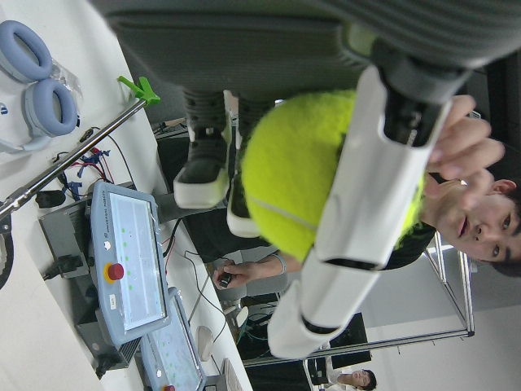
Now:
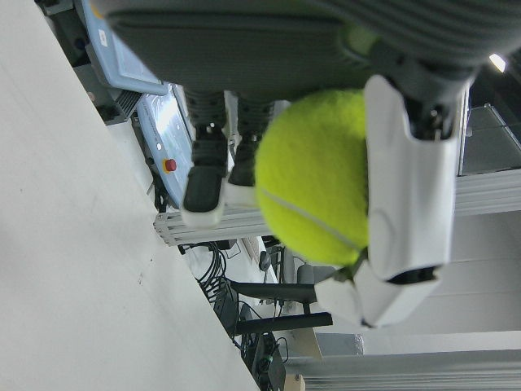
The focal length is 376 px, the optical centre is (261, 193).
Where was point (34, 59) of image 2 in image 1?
[44, 357]
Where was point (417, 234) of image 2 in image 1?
moved
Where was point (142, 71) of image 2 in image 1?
[146, 312]
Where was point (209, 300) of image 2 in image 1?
out of view
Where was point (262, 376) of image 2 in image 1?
out of view
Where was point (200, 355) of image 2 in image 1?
out of view
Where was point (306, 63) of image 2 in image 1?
on the gripper
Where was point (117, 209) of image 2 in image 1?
out of view
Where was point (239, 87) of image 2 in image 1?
on the gripper
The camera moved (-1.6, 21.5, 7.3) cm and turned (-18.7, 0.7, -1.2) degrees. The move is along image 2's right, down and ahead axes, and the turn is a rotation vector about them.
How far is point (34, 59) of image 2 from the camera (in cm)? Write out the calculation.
Same point in image 1: (44, 357)
Lens distortion: small
With the camera's turn undone = (44, 357) rotated by (18.7, -0.7, 1.2) degrees = (53, 221)
Parallax in y = 221 - 59 = 162 px
Pixels from centre = 221 - 193 = 28 px
Depth = (focal length * move down - pixels from centre * move ahead) / parallax = (376 * 21.5 - 28 * 7.3) / 162 = (8084 - 204.4) / 162 = 7879.6 / 162 = 48.6 cm
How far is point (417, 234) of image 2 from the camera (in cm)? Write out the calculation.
Same point in image 1: it moved, so can't triangulate
Depth by eye ≈ 8.7 cm
